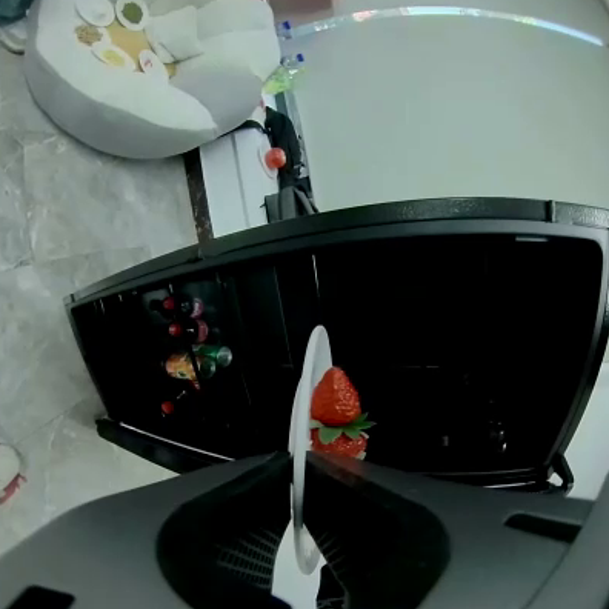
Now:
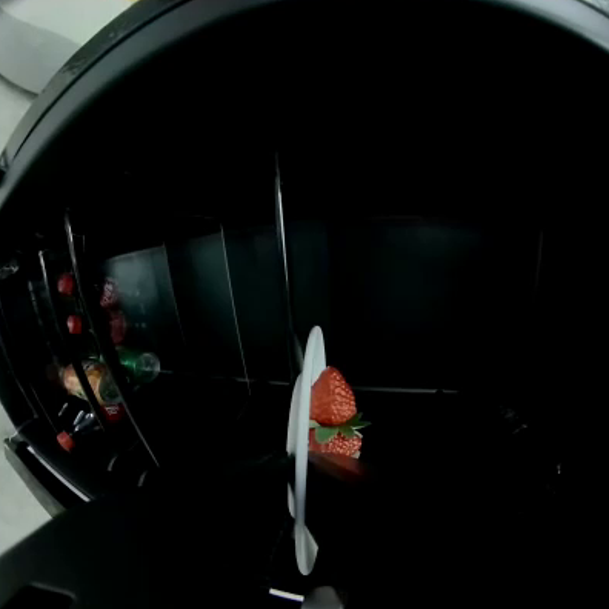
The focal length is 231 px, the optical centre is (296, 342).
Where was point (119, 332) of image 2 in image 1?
[203, 335]
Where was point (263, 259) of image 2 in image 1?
[300, 284]
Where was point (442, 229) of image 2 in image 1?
[410, 259]
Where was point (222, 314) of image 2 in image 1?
[274, 320]
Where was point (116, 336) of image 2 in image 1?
[201, 337]
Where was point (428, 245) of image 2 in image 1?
[402, 269]
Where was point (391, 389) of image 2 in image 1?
[389, 366]
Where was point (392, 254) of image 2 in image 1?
[380, 277]
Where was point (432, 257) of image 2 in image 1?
[405, 277]
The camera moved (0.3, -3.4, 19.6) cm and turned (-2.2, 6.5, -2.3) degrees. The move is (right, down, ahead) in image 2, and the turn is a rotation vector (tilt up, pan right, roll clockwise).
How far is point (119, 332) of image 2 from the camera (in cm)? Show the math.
Match in image 1: (203, 335)
Lens distortion: too large to triangulate
Depth by eye ≈ 34.3 cm
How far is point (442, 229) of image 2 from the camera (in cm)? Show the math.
Match in image 1: (410, 259)
Lens distortion: too large to triangulate
Depth by eye ≈ 24.8 cm
